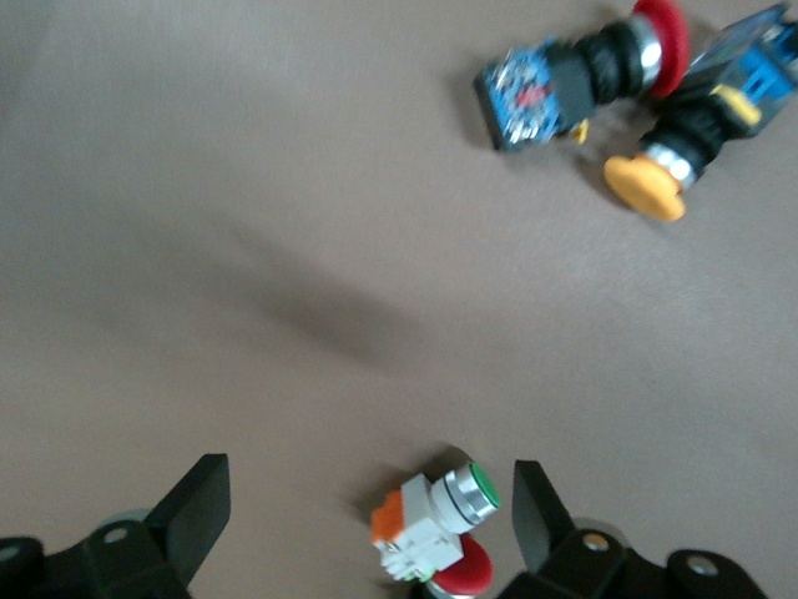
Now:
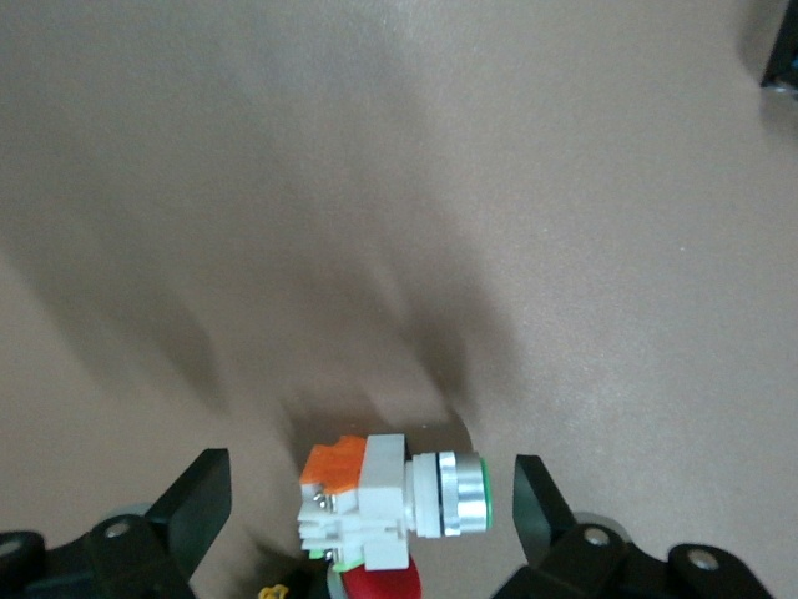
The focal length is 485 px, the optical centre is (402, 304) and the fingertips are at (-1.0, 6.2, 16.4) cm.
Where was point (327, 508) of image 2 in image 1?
[395, 550]
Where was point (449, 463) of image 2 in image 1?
[453, 480]
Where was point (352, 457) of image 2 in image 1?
[395, 508]
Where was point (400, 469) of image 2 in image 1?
[426, 501]
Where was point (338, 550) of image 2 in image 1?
[418, 569]
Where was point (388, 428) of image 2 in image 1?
[410, 474]
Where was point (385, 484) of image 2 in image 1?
[419, 517]
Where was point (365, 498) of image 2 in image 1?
[412, 533]
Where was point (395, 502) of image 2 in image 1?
[430, 525]
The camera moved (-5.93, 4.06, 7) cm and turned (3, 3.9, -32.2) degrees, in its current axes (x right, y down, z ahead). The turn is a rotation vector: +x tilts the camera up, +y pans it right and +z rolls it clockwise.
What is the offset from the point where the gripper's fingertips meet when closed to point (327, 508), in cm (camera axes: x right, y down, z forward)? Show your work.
In image 1: (395, 550)
Lens distortion: small
Without the rotation = (395, 550) rotated by (-3, -3.9, 32.2) degrees = (220, 532)
Shift in x = 220 - 327 = -107 px
Pixels from centre = 220 - 402 = -182 px
Depth = (focal length * move right - pixels from centre * move ahead) / shift = (485 * (-5.93) - (-182) * 7) / (-107) = (-2876.05 - (-1274)) / (-107) = -1602.05 / (-107) = 15.0 cm
Right of the camera = (x - centre x) * depth / focal length = (327 - 402) * 15.0 / 485 = -2.3 cm
Down from the camera = (y - centre y) * depth / focal length = (508 - 304) * 15.0 / 485 = 6.3 cm
From the fingertips = (right, down, depth) - fingertips = (-2.3, 6.3, 15.0) - (-1.0, 6.2, 16.4) = (-1.3, 0.1, -1.4) cm
Would the fingertips close on that exact spot? yes
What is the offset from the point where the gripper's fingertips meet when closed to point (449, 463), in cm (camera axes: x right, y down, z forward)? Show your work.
In image 1: (453, 480)
Lens distortion: small
Without the rotation = (453, 480) rotated by (-3, -3.9, 32.2) degrees = (311, 499)
Shift in x = 311 - 449 = -138 px
Pixels from centre = 311 - 402 = -91 px
Depth = (focal length * move right - pixels from centre * move ahead) / shift = (485 * (-5.93) - (-91) * 7) / (-138) = (-2876.05 - (-637)) / (-138) = -2239.05 / (-138) = 16.2 cm
Right of the camera = (x - centre x) * depth / focal length = (449 - 402) * 16.2 / 485 = 1.6 cm
Down from the camera = (y - centre y) * depth / focal length = (463 - 304) * 16.2 / 485 = 5.3 cm
From the fingertips = (right, down, depth) - fingertips = (1.6, 5.3, 16.2) - (-1.0, 6.2, 16.4) = (2.6, -0.9, -0.2) cm
Would the fingertips close on that exact spot? maybe
